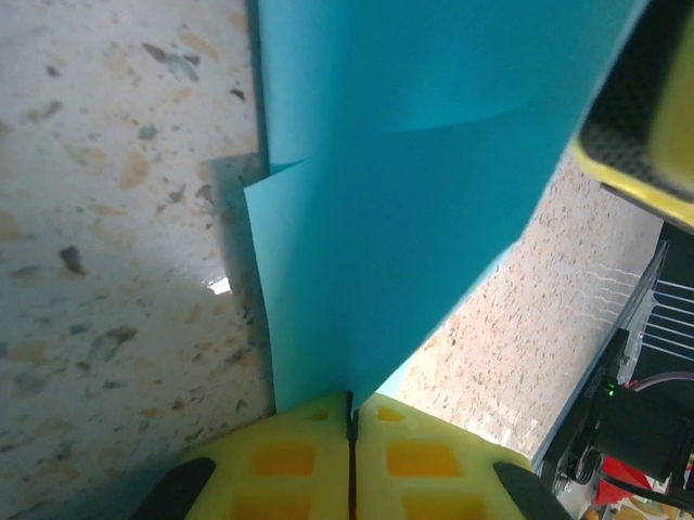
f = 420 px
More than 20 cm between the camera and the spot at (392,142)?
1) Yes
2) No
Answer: 2)
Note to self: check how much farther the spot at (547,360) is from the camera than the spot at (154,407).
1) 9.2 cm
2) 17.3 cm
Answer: 2)
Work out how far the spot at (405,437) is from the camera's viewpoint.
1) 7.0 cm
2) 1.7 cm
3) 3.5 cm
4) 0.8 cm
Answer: 1)
